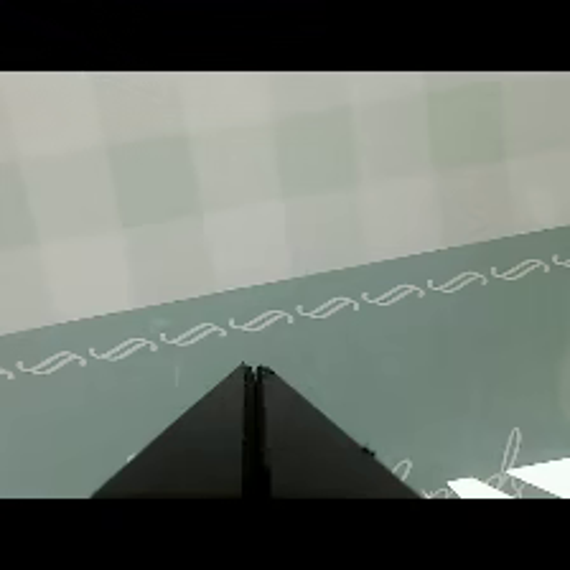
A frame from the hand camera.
the spot at pixel (245, 230) z distance from camera - 303 millimetres
the spot at pixel (337, 306) depth value - 315 millimetres
camera depth of the spot at pixel (400, 179) - 309 millimetres
